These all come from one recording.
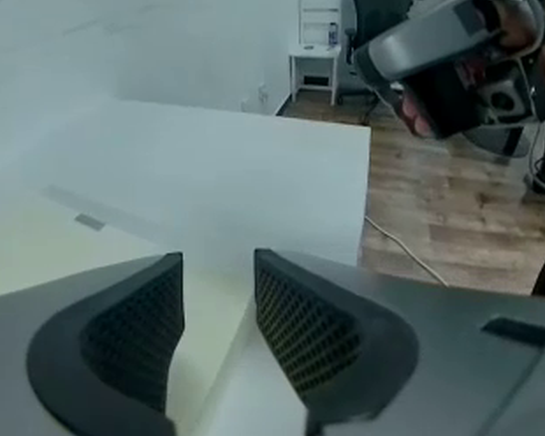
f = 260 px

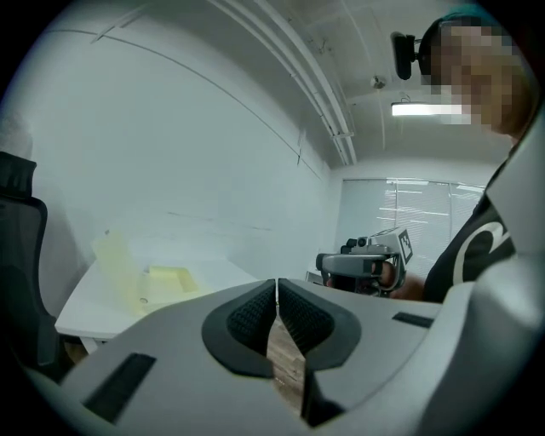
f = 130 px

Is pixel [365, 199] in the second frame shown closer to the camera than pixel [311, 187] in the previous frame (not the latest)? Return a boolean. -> false
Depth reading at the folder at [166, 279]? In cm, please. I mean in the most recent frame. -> 46.0
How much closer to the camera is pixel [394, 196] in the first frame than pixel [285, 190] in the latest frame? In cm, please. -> 20.5
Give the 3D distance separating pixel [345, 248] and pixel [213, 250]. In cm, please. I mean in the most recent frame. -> 218.9
